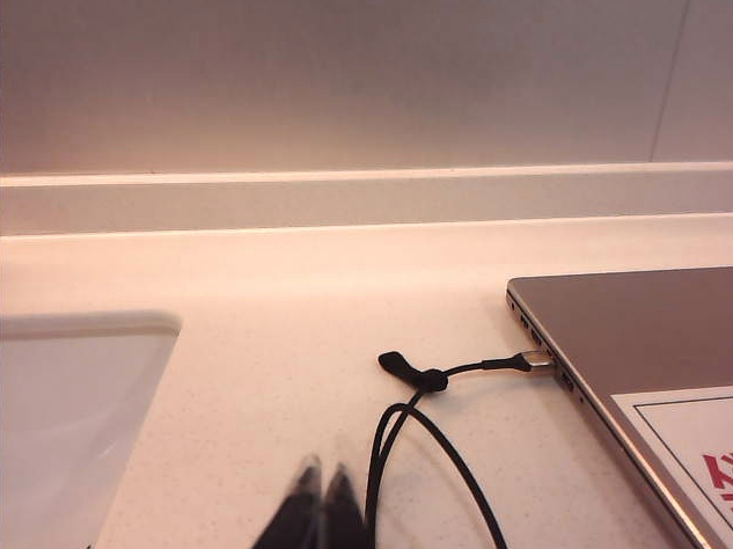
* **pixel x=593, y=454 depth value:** 25.3 centimetres
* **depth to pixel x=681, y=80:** 50.4 centimetres
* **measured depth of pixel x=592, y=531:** 21.6 centimetres
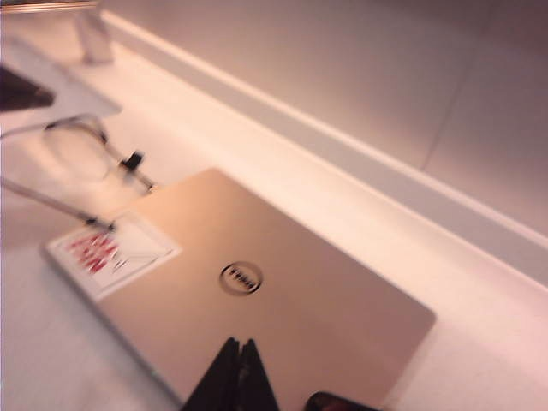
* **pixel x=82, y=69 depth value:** 73.1 centimetres
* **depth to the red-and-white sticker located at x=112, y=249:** 38.3 centimetres
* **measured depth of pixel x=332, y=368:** 32.2 centimetres
